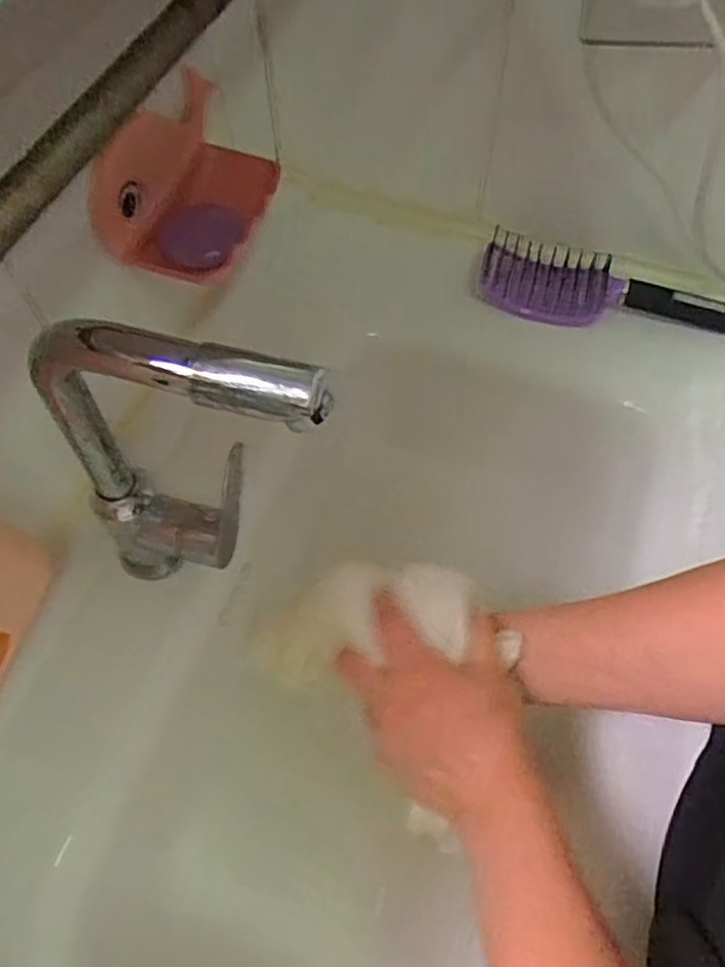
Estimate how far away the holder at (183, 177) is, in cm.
48.7
